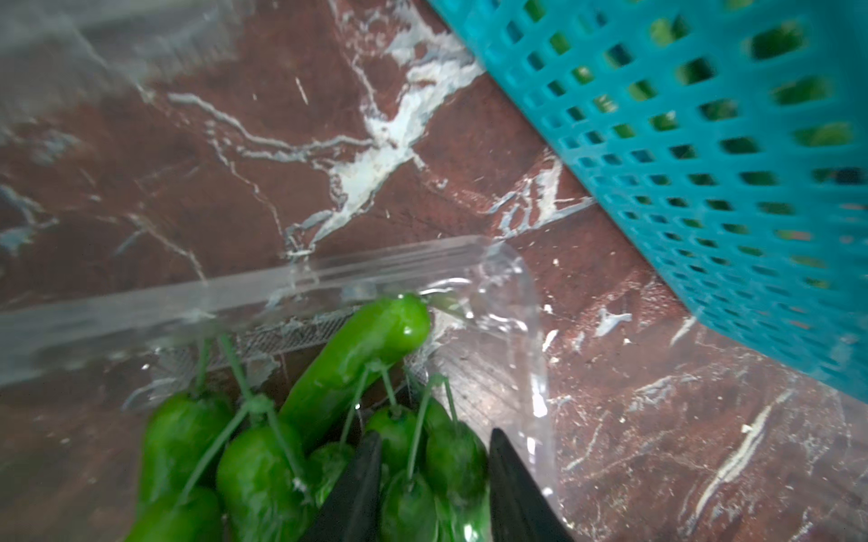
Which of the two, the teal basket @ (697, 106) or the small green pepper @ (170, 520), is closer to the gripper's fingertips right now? small green pepper
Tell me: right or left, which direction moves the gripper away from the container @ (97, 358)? right
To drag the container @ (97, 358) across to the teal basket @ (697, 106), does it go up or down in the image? up
